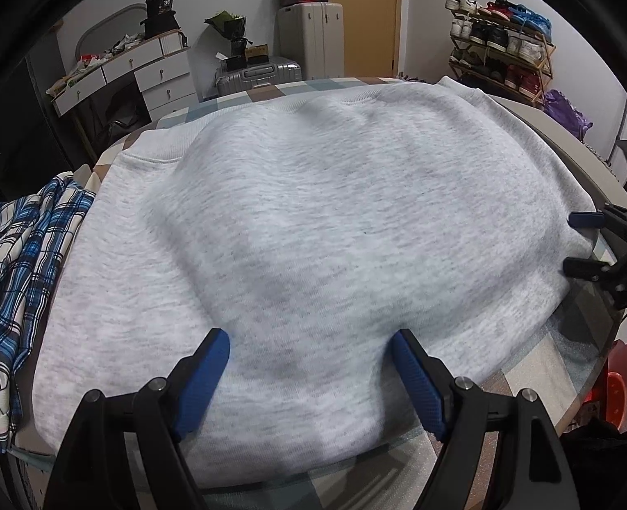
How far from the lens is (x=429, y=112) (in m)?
0.185

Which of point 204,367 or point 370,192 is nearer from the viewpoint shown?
point 204,367

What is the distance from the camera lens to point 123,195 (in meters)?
0.166

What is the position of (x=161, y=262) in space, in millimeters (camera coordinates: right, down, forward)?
(-92, 4, 133)

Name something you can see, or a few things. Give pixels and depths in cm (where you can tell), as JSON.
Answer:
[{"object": "shoe rack", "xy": [503, 41]}, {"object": "large light grey sweatshirt", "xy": [310, 218], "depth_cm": 12.9}, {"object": "round table", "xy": [556, 357]}, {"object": "table stand white drawers", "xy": [146, 78], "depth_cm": 95.5}]

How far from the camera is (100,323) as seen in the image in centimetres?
9.8

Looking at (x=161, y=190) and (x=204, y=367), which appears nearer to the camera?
(x=204, y=367)

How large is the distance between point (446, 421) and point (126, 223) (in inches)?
8.65

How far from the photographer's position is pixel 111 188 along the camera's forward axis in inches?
6.21

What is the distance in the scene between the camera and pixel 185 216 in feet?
0.449

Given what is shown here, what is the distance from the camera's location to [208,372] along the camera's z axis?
0.273 feet

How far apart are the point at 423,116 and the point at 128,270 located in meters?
0.255

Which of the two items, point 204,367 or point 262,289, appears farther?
point 262,289

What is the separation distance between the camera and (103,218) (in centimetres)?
13.8

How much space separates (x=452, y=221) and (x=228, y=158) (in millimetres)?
139

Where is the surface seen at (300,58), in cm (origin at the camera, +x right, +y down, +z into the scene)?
(-7.6, -126.9, 126.6)

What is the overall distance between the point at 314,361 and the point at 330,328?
0.051ft

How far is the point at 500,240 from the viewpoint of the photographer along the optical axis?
0.416ft
